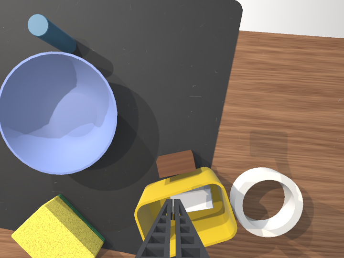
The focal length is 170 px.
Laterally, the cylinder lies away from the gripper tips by 15 cm left.
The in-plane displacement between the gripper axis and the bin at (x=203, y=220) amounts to 5 cm right and 9 cm down.
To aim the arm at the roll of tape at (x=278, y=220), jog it 16 cm right and 9 cm down.
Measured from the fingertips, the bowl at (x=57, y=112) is 23 cm away.
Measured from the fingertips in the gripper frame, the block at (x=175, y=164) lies 0 cm right, 1 cm up and 9 cm forward.
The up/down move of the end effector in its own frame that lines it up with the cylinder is 18 cm up.
